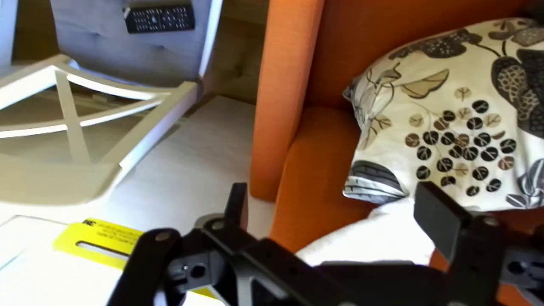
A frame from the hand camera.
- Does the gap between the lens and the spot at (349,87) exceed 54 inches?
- No
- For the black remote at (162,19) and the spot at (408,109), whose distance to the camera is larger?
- The black remote at (162,19)
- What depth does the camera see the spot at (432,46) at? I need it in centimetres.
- 53.3 centimetres
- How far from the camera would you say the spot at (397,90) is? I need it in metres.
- 0.485 metres
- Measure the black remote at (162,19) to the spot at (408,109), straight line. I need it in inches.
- 21.8 inches
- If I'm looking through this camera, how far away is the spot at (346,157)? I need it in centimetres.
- 59.6 centimetres
